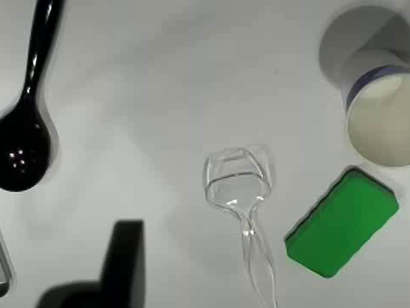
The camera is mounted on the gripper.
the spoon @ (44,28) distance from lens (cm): 51.5
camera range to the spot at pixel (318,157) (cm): 57.7
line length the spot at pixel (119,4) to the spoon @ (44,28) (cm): 6.5
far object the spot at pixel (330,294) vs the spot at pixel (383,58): spot at pixel (330,294)
